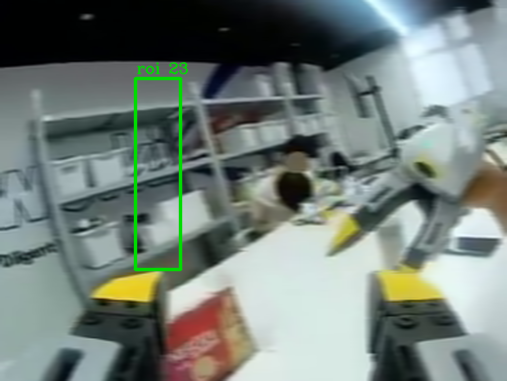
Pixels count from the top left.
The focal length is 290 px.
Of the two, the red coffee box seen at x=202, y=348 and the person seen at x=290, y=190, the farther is the person.
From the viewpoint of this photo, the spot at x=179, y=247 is 2.83 m away.
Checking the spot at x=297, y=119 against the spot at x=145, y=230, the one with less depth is the spot at x=145, y=230.
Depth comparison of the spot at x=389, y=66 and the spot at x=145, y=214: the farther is the spot at x=389, y=66.
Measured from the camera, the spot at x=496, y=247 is 0.51 m away.
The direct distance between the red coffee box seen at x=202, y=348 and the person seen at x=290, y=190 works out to 1.37 m.
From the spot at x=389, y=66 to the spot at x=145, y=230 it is 5.08 m.
